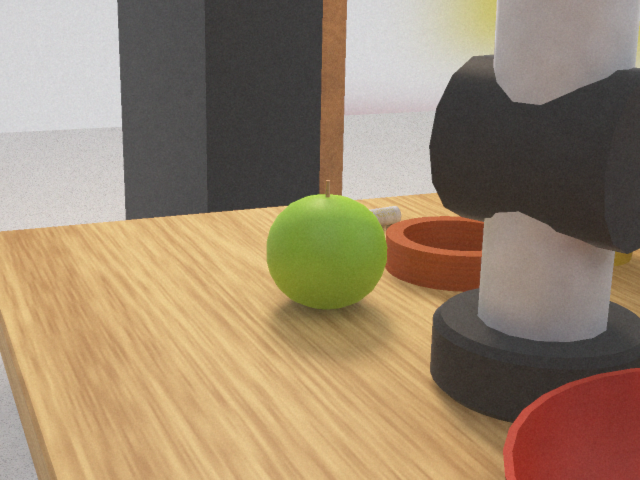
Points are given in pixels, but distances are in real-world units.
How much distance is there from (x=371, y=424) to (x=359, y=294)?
13.6 centimetres

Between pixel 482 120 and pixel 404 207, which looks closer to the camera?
pixel 482 120

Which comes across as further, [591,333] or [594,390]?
[591,333]

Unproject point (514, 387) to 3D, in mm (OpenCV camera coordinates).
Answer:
(88, 67, 438)

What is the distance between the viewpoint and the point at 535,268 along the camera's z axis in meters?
0.444

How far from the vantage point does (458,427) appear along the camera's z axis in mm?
442

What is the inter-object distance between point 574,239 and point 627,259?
0.889ft

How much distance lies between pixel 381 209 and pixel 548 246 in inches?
13.12

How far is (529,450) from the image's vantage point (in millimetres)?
338

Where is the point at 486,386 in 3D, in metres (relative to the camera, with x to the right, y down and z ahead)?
(0.077, 0.068, 0.445)

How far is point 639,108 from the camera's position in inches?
16.18

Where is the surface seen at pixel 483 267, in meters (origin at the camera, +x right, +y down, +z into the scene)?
(0.080, 0.013, 0.472)

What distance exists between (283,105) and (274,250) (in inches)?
39.56

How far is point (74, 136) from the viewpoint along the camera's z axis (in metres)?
4.671

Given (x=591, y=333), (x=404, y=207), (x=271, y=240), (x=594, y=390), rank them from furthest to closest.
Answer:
1. (x=404, y=207)
2. (x=271, y=240)
3. (x=591, y=333)
4. (x=594, y=390)

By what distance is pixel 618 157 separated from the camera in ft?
1.330

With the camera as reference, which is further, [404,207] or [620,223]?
[404,207]

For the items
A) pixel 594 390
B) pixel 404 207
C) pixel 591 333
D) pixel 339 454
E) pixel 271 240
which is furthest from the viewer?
pixel 404 207

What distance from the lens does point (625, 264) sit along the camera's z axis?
68.6 cm

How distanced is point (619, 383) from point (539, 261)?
0.083 m

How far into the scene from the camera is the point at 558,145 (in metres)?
0.413

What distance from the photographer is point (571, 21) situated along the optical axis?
40.9cm

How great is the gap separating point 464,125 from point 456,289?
0.653 ft
